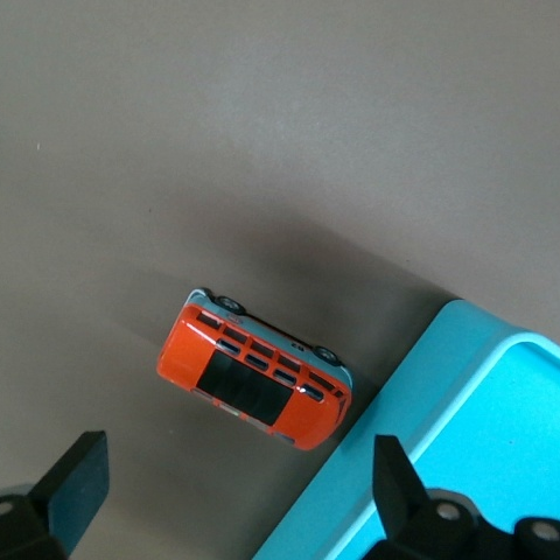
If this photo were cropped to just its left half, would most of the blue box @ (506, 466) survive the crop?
no

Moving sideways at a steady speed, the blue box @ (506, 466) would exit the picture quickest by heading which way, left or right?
right

